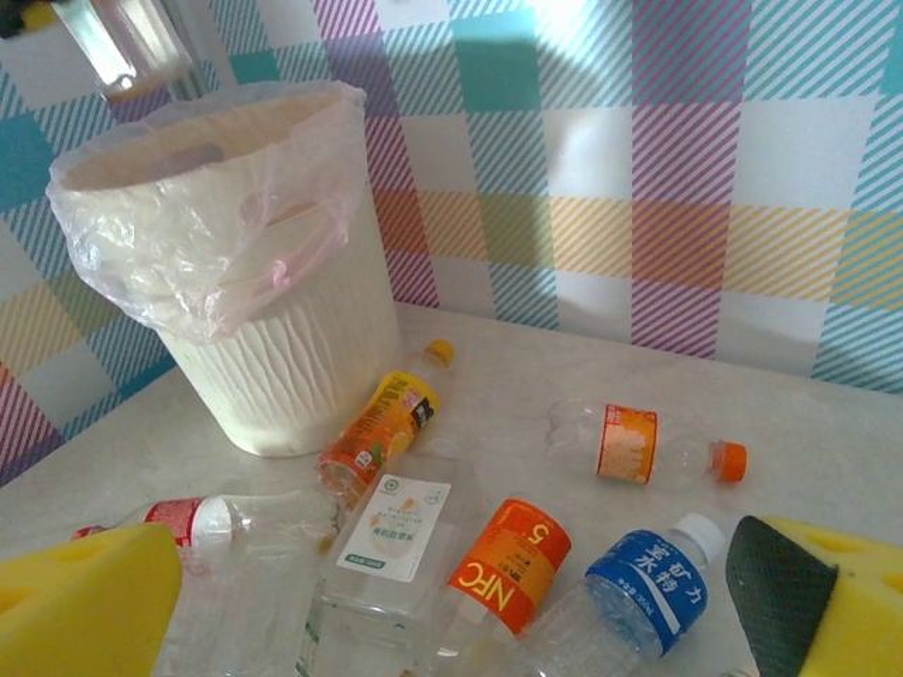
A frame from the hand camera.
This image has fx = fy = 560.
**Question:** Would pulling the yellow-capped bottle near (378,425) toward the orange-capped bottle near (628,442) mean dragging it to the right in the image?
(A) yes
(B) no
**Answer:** A

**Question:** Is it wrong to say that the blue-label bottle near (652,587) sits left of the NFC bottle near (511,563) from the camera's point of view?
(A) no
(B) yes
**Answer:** B

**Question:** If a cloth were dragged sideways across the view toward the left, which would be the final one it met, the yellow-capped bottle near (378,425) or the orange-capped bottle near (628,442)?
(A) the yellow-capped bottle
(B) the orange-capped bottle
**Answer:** A

